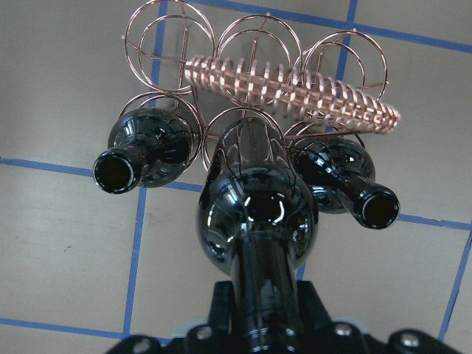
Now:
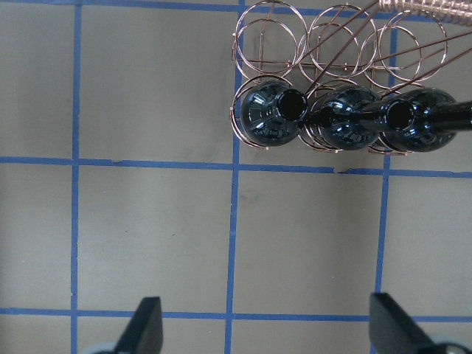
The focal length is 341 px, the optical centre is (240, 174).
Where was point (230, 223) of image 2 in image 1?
[133, 241]
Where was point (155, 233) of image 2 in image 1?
[48, 243]
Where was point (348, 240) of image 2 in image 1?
hidden
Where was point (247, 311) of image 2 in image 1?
[145, 334]
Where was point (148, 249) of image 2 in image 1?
[40, 259]
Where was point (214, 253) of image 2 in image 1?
[113, 271]
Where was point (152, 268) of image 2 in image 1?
[43, 279]
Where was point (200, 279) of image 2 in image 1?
[97, 297]
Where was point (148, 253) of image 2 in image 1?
[40, 263]
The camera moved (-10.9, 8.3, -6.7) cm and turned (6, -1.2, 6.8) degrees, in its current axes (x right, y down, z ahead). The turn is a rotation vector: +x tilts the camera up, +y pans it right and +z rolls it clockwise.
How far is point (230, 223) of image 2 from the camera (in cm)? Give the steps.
In image 1: (133, 241)
Lens distortion: small
Corrected for the turn = (133, 241) rotated by (-6, 1.2, -6.8) degrees = (149, 291)
Disparity in x = 149 - 230 = -81 px
Pixels from centre = 149 - 240 = -91 px
Depth = (focal length * move right - pixels from centre * move ahead) / disparity = (341 * (-10.9) - (-91) * (-6.7)) / (-81) = (-3716.9 - 609.7) / (-81) = -4326.6 / (-81) = 53.4 cm
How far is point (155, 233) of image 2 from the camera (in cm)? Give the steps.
In image 1: (48, 243)
Lens distortion: small
Corrected for the turn = (48, 243) rotated by (-6, 1.2, -6.8) degrees = (63, 303)
Disparity in x = 63 - 155 = -92 px
Pixels from centre = 63 - 240 = -177 px
Depth = (focal length * move right - pixels from centre * move ahead) / disparity = (341 * (-10.9) - (-177) * (-6.7)) / (-92) = (-3716.9 - 1185.9) / (-92) = -4902.8 / (-92) = 53.3 cm
